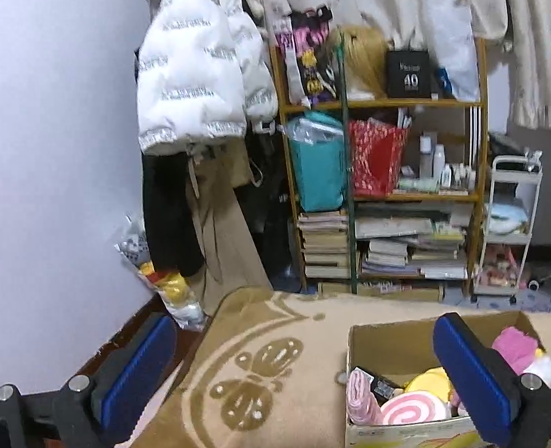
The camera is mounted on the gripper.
Operator: Compute the depth of the surface at (414, 150) in camera coordinates.
A. 53 centimeters
B. 103 centimeters
Robot: B. 103 centimeters
Operator: camera distance: the surface at (126, 171) less than the surface at (254, 444)?
A. No
B. Yes
Robot: A. No
Operator: What's the z-distance of the surface at (70, 297) from the camera?
A. 90 centimeters
B. 21 centimeters
C. 43 centimeters
Robot: A. 90 centimeters
